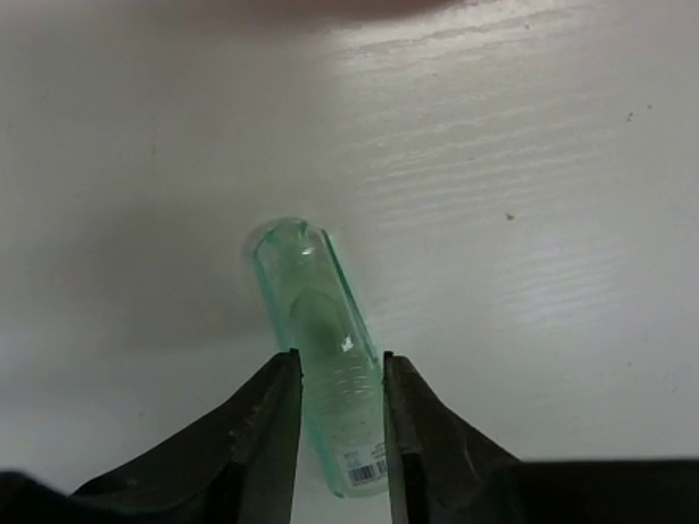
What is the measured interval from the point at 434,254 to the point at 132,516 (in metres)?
0.134

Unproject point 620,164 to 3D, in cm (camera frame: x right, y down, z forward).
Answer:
(7.4, -2.7, 16.9)

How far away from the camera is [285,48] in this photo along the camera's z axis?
0.151 metres

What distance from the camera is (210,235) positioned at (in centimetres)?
16.3

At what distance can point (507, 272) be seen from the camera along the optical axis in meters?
0.176

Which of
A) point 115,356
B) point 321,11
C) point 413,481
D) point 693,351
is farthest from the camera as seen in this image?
point 693,351

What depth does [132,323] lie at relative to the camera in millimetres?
168

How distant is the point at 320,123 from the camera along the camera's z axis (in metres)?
0.157

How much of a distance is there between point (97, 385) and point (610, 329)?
0.493 feet

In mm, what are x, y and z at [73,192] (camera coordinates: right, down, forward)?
(-68, -17, 156)

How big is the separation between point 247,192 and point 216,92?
25mm

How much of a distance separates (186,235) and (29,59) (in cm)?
5.3

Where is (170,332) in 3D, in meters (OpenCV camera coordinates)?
(-0.049, 0.019, 0.170)

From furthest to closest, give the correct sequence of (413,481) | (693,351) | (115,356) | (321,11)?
(693,351) > (115,356) > (321,11) > (413,481)

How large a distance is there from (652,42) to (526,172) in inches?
1.79

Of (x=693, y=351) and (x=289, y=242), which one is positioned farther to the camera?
(x=693, y=351)

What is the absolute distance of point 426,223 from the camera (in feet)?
0.552

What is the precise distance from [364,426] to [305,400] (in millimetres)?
18

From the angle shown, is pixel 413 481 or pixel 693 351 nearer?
pixel 413 481

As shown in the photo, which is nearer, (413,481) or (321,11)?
(413,481)

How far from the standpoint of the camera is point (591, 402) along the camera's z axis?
7.59 inches

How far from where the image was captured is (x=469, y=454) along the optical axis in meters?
0.082

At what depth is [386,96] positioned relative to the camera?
15.7 centimetres
